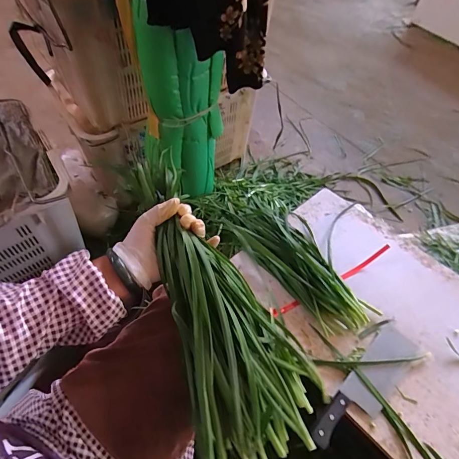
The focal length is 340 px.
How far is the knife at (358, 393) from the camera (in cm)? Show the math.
Edge pixels: (405, 336), (322, 448)
Real span across the line of sight ≈ 24.2 cm
Span in pixels = √((405 − 322)² + (448 − 336)²) = 139 px
Depth = focal length × real span / span in pixels = 340 × 24.2 / 139 = 59.2 cm
